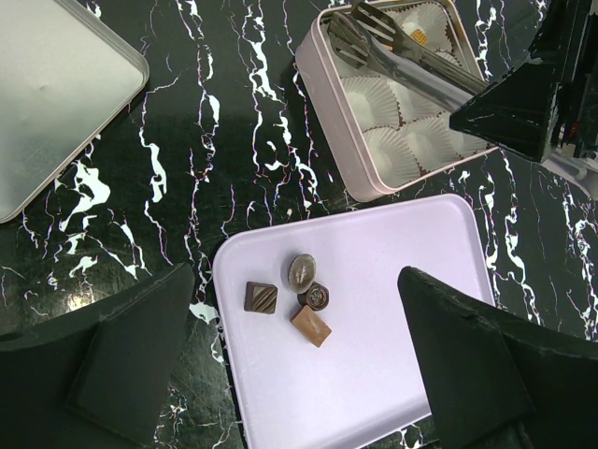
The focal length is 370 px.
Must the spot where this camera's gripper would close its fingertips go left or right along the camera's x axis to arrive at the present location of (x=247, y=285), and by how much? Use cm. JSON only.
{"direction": "left", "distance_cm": 4.6}

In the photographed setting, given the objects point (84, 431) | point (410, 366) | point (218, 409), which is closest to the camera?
point (84, 431)

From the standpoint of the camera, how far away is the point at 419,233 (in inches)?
16.06

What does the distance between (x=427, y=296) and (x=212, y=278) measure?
0.238 m

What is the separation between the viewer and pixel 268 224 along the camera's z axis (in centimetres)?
34.9

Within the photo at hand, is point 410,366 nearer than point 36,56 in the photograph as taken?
No

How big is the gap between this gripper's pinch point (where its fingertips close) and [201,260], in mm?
193

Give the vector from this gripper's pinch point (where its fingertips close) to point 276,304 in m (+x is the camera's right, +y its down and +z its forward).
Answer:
(-0.020, 0.051, 0.184)

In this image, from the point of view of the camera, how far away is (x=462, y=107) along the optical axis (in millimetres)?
265

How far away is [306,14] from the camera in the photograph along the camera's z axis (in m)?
0.394

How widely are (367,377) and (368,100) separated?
0.289 m

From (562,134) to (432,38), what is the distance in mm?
252

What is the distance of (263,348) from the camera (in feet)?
1.080

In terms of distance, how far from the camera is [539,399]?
0.209ft

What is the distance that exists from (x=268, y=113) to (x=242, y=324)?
0.204 metres

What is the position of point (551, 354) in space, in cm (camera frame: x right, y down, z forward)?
(4.3, 2.2, 6.2)

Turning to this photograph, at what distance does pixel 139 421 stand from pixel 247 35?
36.4 centimetres

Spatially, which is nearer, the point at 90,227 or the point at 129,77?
the point at 90,227

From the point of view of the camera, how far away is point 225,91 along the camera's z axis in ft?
1.149

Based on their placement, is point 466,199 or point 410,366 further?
point 466,199

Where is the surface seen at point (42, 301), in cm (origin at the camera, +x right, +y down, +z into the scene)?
(-19.8, 5.6, 27.6)

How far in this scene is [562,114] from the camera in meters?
0.215

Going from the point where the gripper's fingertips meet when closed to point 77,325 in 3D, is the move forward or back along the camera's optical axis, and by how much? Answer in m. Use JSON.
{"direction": "back", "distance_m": 0.068}

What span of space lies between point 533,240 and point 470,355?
471mm

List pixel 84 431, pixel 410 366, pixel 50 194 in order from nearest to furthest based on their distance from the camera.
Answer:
1. pixel 84 431
2. pixel 50 194
3. pixel 410 366

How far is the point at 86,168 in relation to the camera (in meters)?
0.299

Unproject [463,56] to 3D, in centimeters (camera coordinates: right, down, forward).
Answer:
(18.7, -19.5, 41.2)
